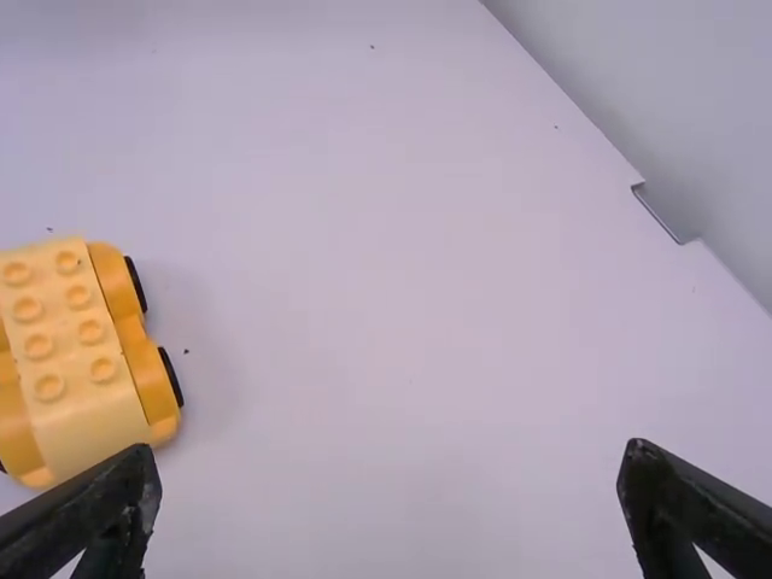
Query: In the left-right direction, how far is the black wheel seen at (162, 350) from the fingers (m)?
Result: Left: 0.093 m.
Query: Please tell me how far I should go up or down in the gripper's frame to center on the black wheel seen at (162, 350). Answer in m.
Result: Down: 0.031 m.
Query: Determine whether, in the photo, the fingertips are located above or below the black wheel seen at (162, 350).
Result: Below.
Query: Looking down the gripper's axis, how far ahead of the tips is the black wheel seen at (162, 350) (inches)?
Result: Approx. 3.6 in.
